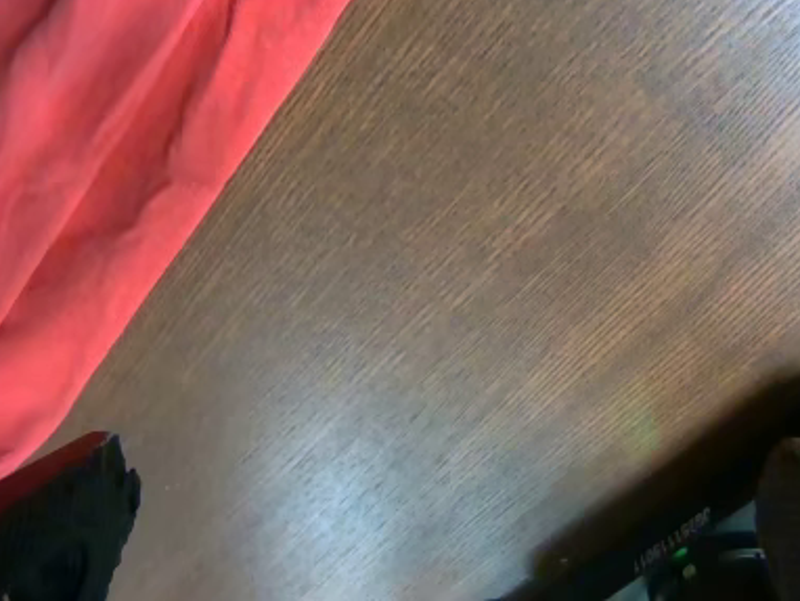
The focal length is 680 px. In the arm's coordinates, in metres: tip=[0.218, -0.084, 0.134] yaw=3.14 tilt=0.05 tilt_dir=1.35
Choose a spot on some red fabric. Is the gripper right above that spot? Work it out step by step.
Red fabric: pixel (61, 5)
Going straight down, the gripper lands at: (451, 125)
Gap right in the picture ≈ -0.106 m
Gap up in the picture ≈ 0.043 m
Picture right, in the arm's axes = (cos(yaw), sin(yaw)) = (cos(3.14), sin(3.14)) = (-1.000, 0.002)
Picture up, in the arm's axes = (-sin(yaw), cos(yaw)) = (-0.002, -1.000)
Move = gap right × picture right + gap up × picture up = -0.106 × (-1.000, 0.002) + 0.043 × (-0.002, -1.000) = (0.106, -0.043) m
Target = tip + move = (0.218, -0.084) + (0.106, -0.043) = (0.324, -0.127) m
Length of the move = √(0.106² + (-0.043)²) = 0.114 m
Lined up (within 0.02 m)? 0.114 ≥ 0.02, so no
